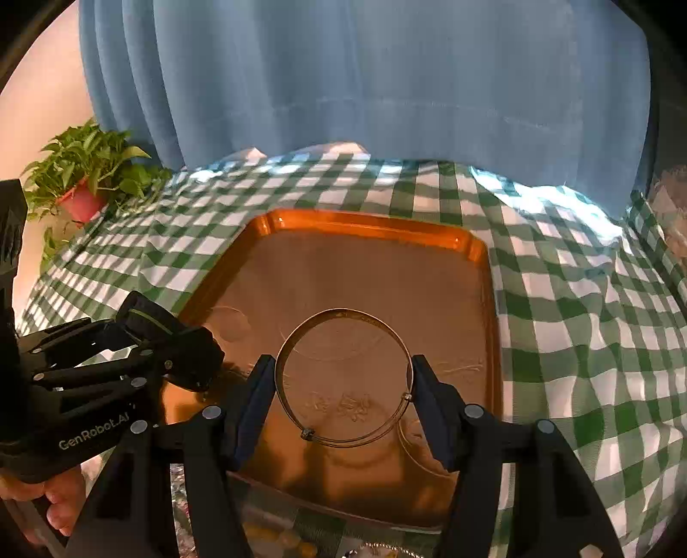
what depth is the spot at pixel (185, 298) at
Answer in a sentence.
Relative to the camera, the spot at pixel (185, 298) sits at a depth of 22.8 centimeters.

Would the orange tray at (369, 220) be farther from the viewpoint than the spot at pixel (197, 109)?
no

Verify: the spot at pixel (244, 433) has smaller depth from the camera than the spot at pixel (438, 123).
yes

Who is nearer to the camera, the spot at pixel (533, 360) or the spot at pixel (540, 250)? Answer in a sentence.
In this photo, of the spot at pixel (533, 360) and the spot at pixel (540, 250), the one closer to the camera is the spot at pixel (533, 360).

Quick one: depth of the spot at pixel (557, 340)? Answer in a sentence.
The spot at pixel (557, 340) lies at roughly 15.8 centimeters from the camera.

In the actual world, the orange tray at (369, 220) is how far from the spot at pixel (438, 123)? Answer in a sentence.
The orange tray at (369, 220) and the spot at pixel (438, 123) are 19.1 centimeters apart.

